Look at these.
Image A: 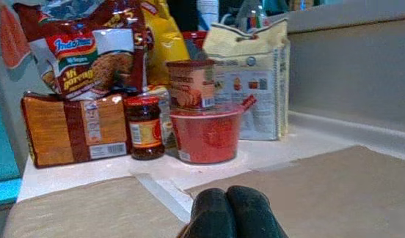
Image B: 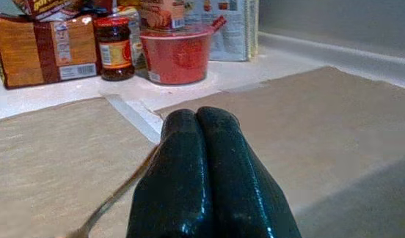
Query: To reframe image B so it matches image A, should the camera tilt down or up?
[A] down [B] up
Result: B
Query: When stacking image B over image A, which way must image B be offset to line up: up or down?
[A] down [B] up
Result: A
